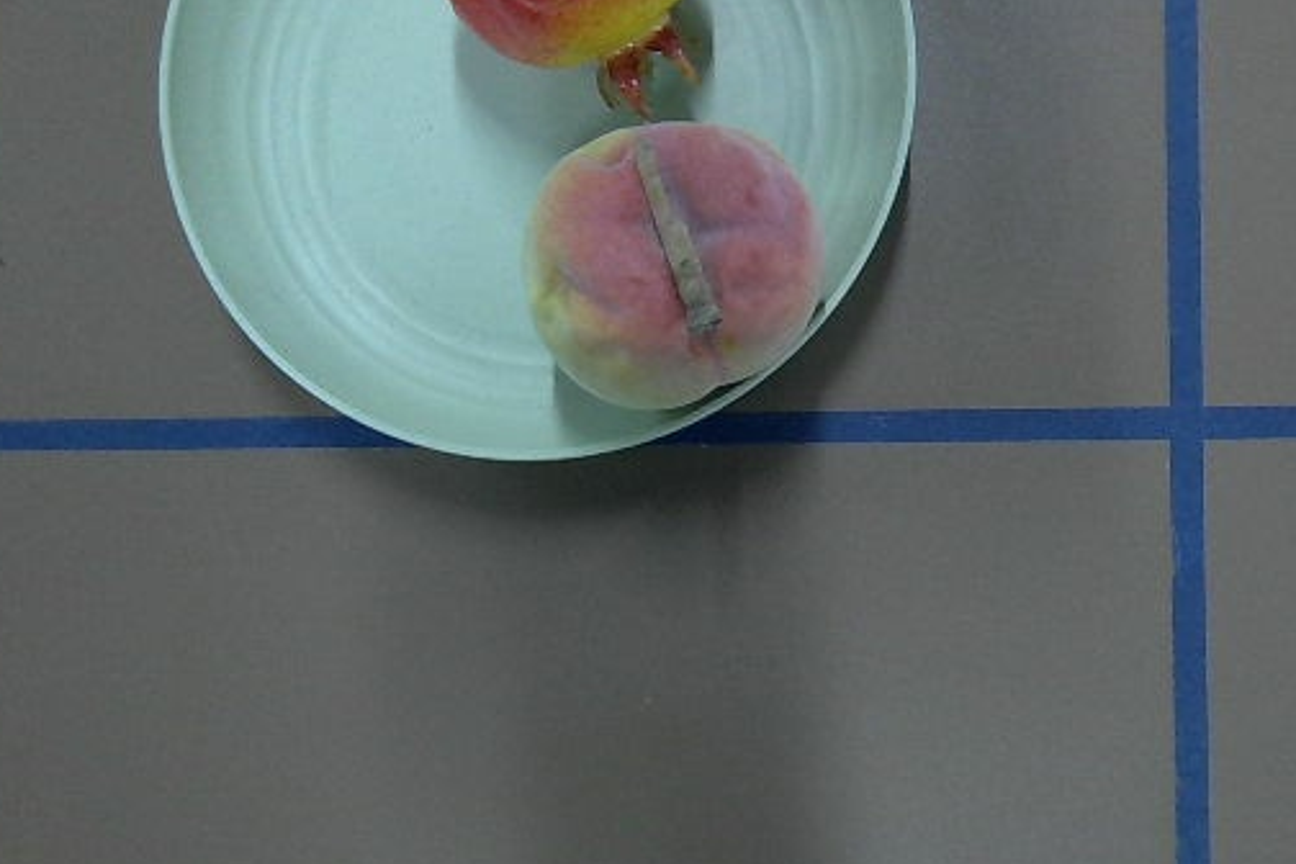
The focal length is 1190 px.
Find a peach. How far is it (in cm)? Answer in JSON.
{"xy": [672, 235], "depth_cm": 30.3}
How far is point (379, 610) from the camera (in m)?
0.382
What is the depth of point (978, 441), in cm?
37.1
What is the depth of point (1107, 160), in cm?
37.1
